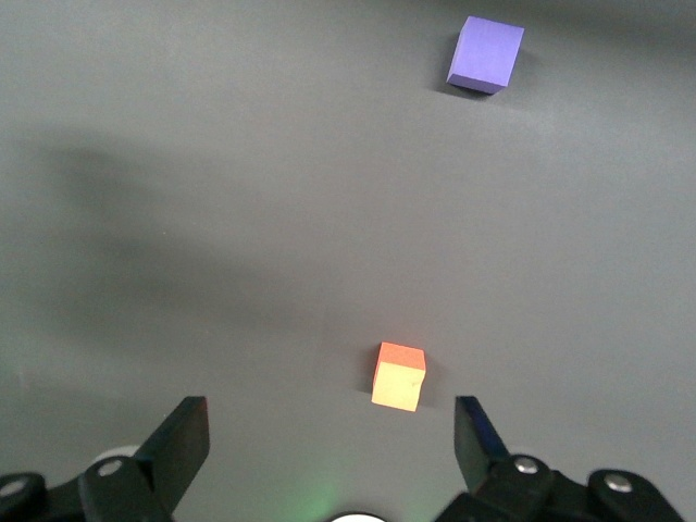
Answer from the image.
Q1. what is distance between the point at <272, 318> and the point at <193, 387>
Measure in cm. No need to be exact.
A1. 18 centimeters or so.

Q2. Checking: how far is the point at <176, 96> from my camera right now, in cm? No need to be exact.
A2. It's about 55 centimeters away.

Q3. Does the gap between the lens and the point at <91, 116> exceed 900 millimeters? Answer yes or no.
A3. No.

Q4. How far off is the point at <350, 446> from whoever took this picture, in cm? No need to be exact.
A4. 65 centimeters.

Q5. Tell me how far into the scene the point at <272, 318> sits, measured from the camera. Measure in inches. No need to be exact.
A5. It's about 24 inches away.

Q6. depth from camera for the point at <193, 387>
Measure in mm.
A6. Close to 651 millimeters.

